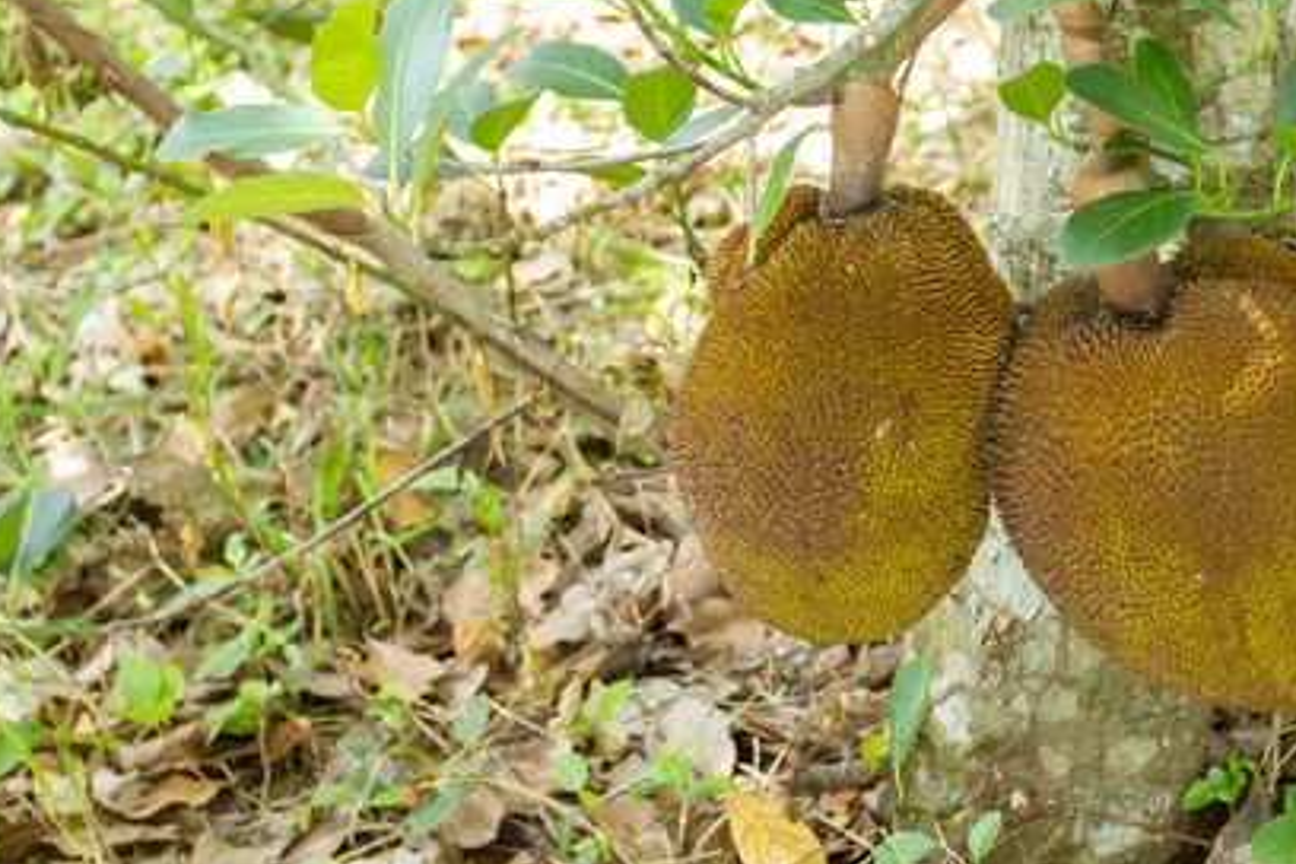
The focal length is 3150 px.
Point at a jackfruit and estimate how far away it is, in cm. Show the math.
Position in the image: (843, 414)
Endpoints: (811, 640), (891, 189)
Apparent span = √((891 − 811)² + (640 − 189)²) = 458 px
Actual span ≈ 30.8 cm
Depth = focal length × actual span ÷ apparent span = 3150 × 30.8 ÷ 458 = 211.8 cm
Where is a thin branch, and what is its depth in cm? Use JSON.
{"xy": [830, 68], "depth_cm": 197.0}
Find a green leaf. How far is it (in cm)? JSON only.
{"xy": [414, 58], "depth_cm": 192.5}
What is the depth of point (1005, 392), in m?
2.147
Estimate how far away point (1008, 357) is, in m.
2.176
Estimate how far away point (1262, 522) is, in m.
2.009
